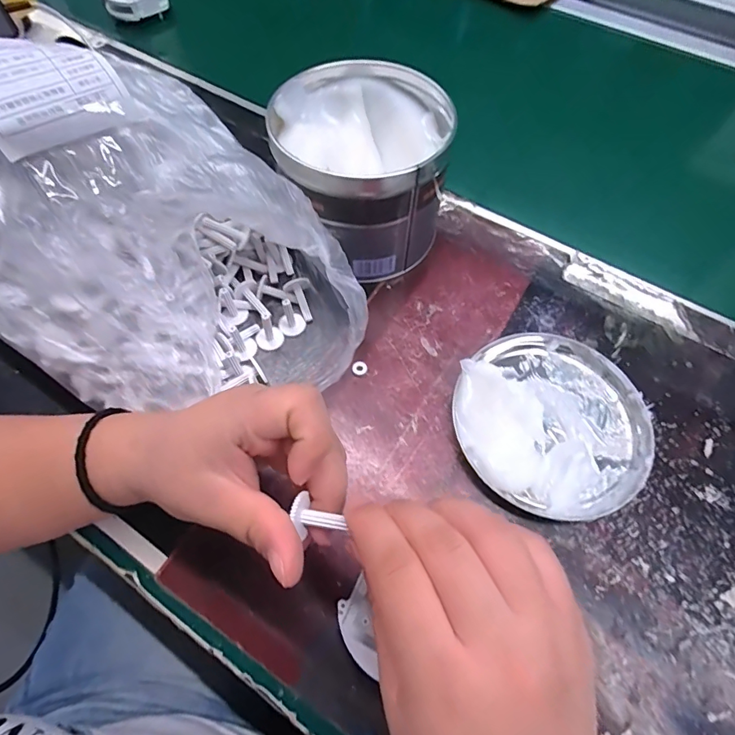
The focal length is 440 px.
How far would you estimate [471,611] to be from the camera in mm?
134

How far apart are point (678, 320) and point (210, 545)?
37.6cm

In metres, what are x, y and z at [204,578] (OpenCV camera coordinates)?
(-0.095, 0.123, 0.255)

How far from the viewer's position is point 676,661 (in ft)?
0.785

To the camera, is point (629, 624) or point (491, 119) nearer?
point (629, 624)

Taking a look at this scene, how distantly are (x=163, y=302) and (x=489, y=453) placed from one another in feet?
0.747

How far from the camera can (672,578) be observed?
0.259 m

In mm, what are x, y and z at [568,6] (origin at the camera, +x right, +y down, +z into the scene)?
(273, -491, 596)

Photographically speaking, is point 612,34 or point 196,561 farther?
point 612,34

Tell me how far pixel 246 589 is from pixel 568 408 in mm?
239

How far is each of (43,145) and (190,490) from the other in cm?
20.6

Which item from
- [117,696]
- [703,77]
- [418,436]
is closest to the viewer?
[418,436]

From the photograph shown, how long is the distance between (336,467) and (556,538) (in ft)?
0.544

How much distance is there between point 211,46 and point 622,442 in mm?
1188

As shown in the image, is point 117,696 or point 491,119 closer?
point 117,696

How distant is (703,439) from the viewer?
0.299 meters

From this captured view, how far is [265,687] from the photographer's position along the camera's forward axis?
0.760 ft

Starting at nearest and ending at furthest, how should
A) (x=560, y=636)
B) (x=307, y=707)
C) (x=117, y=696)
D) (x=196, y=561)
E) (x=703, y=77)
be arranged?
(x=560, y=636) < (x=307, y=707) < (x=196, y=561) < (x=117, y=696) < (x=703, y=77)

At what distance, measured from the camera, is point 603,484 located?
0.927 feet

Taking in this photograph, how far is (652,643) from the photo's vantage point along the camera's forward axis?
0.243m

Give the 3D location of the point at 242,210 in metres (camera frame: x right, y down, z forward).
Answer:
(-0.077, -0.096, 0.270)

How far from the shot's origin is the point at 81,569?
17.88 inches

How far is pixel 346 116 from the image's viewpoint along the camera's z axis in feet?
1.118
